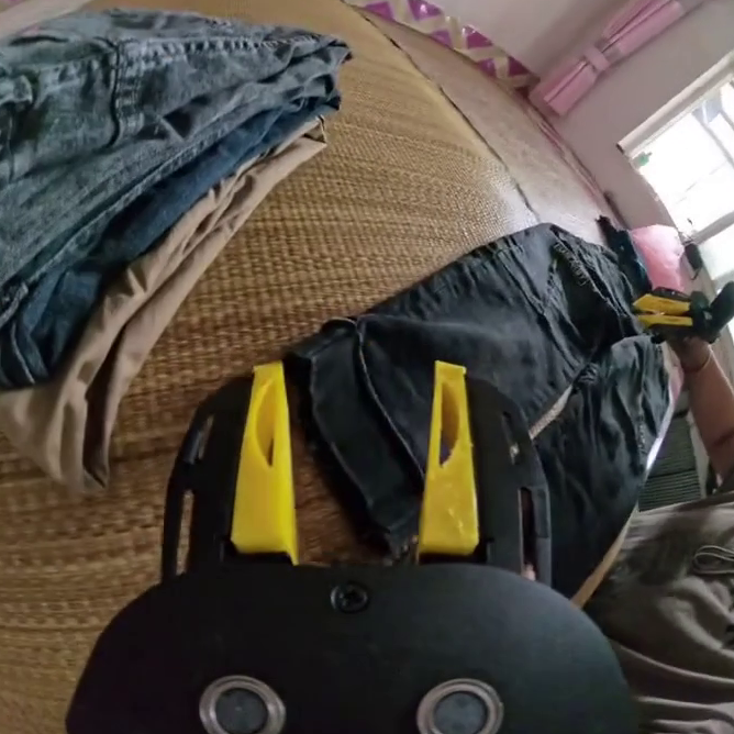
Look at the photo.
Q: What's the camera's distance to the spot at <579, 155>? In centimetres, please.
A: 214.8
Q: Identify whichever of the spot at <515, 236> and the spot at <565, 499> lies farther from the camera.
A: spot at <515, 236>
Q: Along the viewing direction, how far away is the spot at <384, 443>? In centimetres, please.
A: 32.5
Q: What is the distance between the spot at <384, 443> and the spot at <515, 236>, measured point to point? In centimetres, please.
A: 55.9
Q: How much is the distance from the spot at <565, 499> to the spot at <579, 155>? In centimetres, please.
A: 333.0
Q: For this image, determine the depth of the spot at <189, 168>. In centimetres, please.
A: 24.1
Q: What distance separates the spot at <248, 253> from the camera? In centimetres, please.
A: 33.1
